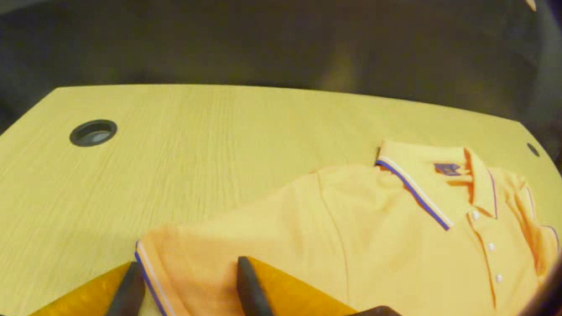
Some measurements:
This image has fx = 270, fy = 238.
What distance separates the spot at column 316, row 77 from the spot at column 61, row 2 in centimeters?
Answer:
around 43 centimetres
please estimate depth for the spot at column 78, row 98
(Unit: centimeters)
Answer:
around 30 centimetres
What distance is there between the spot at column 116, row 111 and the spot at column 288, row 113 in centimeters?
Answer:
around 21 centimetres
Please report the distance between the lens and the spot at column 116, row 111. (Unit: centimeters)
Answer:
around 28 centimetres
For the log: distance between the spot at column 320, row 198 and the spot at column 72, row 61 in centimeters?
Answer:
around 43 centimetres
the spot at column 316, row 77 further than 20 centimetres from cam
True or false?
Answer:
true
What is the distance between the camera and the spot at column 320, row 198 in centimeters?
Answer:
around 21 centimetres
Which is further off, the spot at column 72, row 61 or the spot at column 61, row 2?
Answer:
the spot at column 72, row 61
